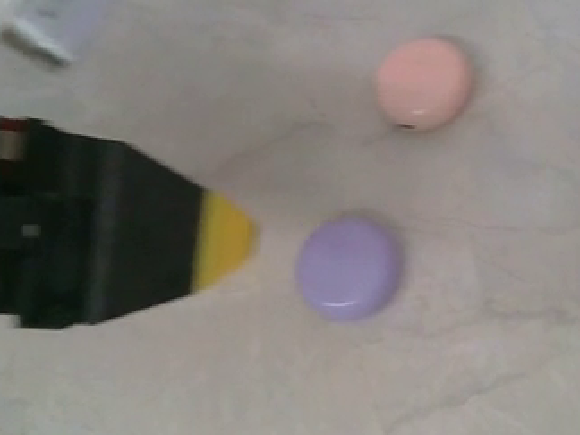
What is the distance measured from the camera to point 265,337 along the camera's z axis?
346 mm

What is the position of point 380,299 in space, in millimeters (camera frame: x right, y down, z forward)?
(42, 38, 325)

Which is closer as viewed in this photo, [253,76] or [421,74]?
[421,74]

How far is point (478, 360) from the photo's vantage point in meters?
0.30

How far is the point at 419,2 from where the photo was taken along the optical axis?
0.40m

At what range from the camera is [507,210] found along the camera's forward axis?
32.4 cm

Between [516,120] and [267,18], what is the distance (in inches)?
6.81

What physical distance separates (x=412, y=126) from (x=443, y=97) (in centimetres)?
2.0

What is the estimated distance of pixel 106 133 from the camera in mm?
450

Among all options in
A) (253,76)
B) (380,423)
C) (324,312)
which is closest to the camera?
(380,423)

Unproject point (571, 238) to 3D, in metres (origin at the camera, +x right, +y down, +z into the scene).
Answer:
(0.126, 0.010, 0.307)

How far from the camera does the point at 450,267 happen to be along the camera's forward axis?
32.4 centimetres

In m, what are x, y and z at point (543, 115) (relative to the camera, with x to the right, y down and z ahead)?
(0.123, -0.049, 0.337)

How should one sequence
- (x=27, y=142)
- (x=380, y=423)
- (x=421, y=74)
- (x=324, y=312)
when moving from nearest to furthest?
(x=27, y=142), (x=380, y=423), (x=324, y=312), (x=421, y=74)

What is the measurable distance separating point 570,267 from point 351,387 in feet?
0.36

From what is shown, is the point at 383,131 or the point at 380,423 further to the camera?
the point at 383,131

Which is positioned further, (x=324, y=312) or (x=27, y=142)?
(x=324, y=312)

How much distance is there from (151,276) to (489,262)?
16.1 cm

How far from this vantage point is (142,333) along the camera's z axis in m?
0.38

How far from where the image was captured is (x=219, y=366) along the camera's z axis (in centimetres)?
35.0

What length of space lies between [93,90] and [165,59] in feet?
0.18

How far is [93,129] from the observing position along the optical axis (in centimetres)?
45.6

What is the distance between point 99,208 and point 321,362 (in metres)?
0.15
